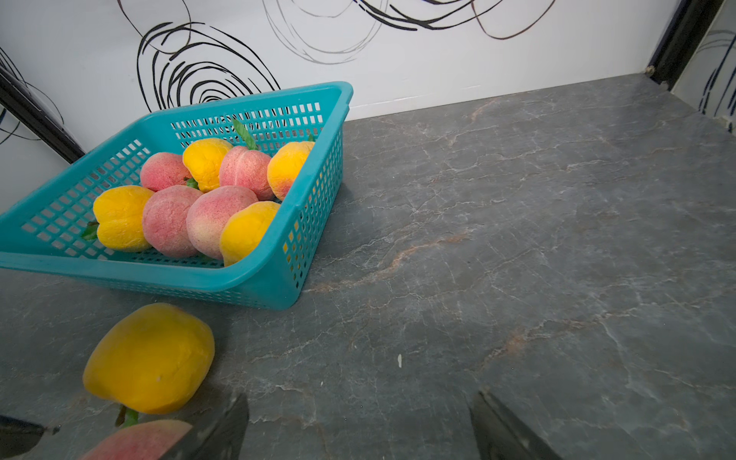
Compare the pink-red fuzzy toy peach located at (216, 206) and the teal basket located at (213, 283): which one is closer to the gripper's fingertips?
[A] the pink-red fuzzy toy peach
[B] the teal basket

[B]

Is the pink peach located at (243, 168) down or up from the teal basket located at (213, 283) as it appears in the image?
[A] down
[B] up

[B]

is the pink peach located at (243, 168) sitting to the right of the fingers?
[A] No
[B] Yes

[A]

